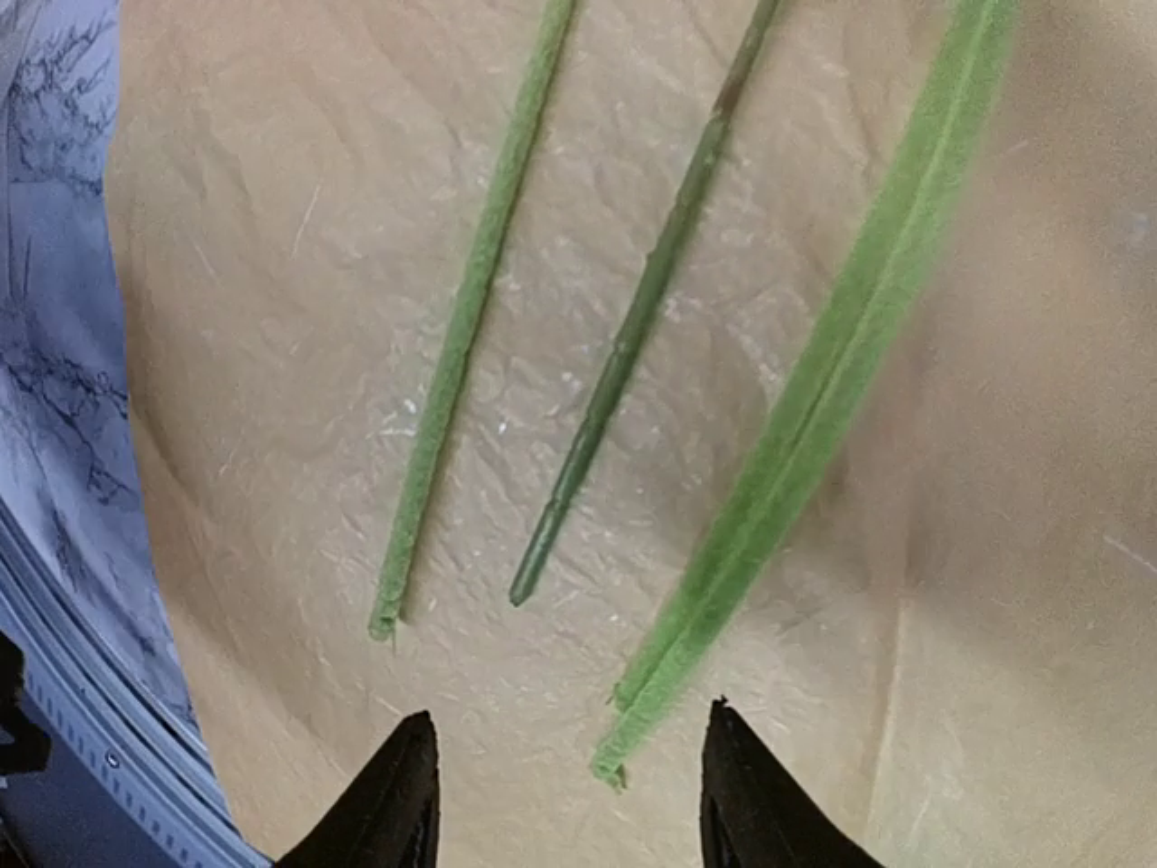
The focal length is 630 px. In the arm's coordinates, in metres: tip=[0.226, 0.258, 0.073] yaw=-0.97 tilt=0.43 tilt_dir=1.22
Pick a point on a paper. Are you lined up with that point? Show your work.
Paper: pixel (942, 651)
Going straight down, the gripper lands at: (630, 608)
Error right in the picture ≈ 0.083 m
Error up in the picture ≈ -0.011 m
Picture right, in the arm's axes = (cos(yaw), sin(yaw)) = (cos(-0.97), sin(-0.97)) = (0.565, -0.825)
Picture up, in the arm's axes = (-sin(yaw), cos(yaw)) = (0.825, 0.565)
Move = error right × picture right + error up × picture up = 0.083 × (0.565, -0.825) + (-0.011) × (0.825, 0.565) = (0.038, -0.075) m
New position = tip + move = (0.226, 0.258) + (0.038, -0.075) = (0.264, 0.183) m
Distance to move = √(0.038² + (-0.075)²) = 0.084 m
Lined up (within 0.02 m)? 0.084 ≥ 0.02, so no
